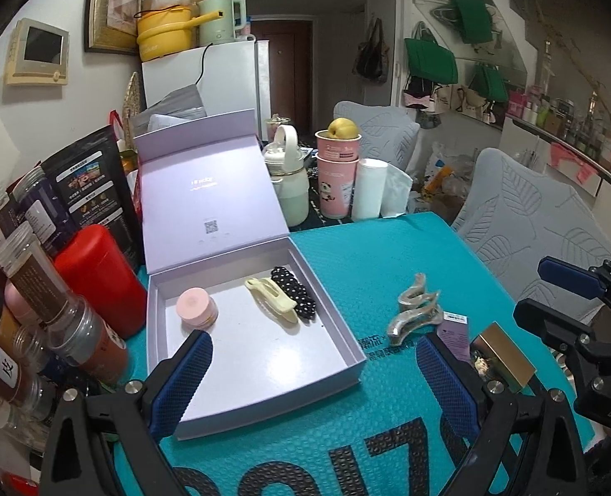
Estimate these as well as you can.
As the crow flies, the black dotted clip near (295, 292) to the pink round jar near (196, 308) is 5.2 inches.
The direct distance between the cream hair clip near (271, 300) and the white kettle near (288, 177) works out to 8.8 inches.
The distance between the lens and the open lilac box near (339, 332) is 11.1 inches.
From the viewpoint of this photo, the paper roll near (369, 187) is 18.9 inches away.
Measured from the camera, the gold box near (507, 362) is 8.6 inches away.
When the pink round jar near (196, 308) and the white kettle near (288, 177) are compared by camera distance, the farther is the white kettle.
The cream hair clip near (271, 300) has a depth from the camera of 12.7 inches.
